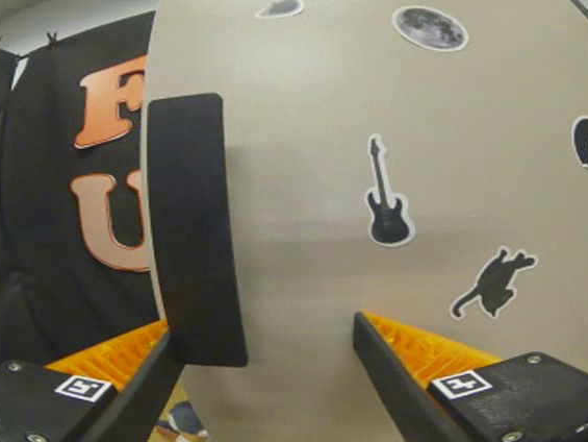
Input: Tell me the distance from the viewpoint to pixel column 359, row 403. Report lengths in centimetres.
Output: It's roughly 16.2 centimetres from the lens.
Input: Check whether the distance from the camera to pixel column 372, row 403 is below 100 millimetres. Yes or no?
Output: no
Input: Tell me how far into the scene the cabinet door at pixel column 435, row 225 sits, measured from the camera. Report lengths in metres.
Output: I'd estimate 0.162 metres.
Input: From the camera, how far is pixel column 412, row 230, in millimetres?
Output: The camera is 162 millimetres from pixel column 412, row 230.
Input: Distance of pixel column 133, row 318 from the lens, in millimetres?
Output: About 789 millimetres.
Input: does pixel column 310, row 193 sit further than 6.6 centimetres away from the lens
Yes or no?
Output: yes
